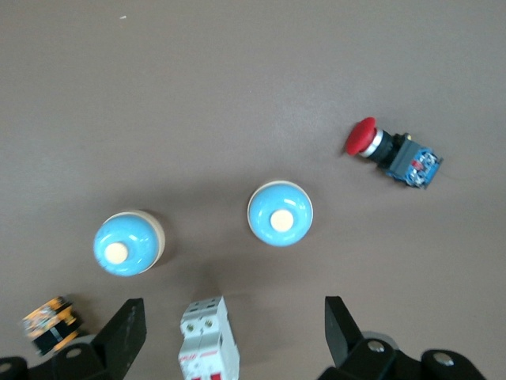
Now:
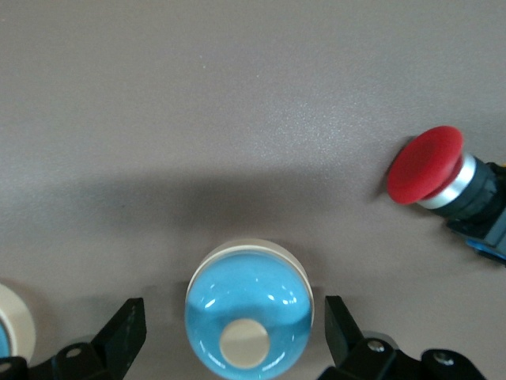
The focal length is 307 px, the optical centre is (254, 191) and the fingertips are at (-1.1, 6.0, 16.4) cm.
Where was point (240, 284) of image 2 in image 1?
[276, 197]
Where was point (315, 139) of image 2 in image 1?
[309, 126]
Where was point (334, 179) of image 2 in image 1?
[320, 146]
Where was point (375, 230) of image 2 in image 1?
[342, 171]
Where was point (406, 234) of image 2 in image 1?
[358, 173]
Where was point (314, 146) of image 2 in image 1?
[308, 129]
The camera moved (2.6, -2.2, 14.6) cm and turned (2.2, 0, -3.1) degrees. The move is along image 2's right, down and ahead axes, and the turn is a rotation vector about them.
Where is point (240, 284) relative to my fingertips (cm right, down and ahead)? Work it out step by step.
Match in image 1: (276, 197)
Lens distortion: small
Without the rotation = (276, 197) rotated by (-2.2, 0, 3.1) degrees = (275, 210)
Disparity in y = 210 - 284 = -74 px
Pixels from centre = 210 - 191 = 19 px
Depth = (focal length · move down - pixels from centre · move ahead) / disparity = (307 · (-2.2) - 19 · 14.6) / (-74) = (-675.4 - 277.4) / (-74) = -952.8 / (-74) = 12.9 cm
Right of the camera = (x - centre x) · depth / focal length = (240 - 254) · 12.9 / 307 = -0.6 cm
Down from the camera = (y - centre y) · depth / focal length = (284 - 191) · 12.9 / 307 = 3.9 cm
Offset = (right, down, depth) - fingertips = (-0.6, 3.9, 12.9) - (-1.1, 6.0, 16.4) = (0.5, -2.1, -3.5) cm
Between the fingers? no
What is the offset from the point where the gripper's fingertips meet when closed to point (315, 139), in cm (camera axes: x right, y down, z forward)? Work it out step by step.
Match in image 1: (309, 126)
Lens distortion: small
Without the rotation = (309, 126) rotated by (-2.2, 0, 3.1) degrees = (312, 141)
Disparity in x = 312 - 315 = -3 px, too small to triangulate
Depth ≈ 15.1 cm
Right of the camera = (x - centre x) · depth / focal length = (315 - 254) · 15.1 / 307 = 3.0 cm
Down from the camera = (y - centre y) · depth / focal length = (139 - 191) · 15.1 / 307 = -2.6 cm
Offset = (right, down, depth) - fingertips = (3.0, -2.6, 15.1) - (-1.1, 6.0, 16.4) = (4.1, -8.6, -1.3) cm
Between the fingers? no
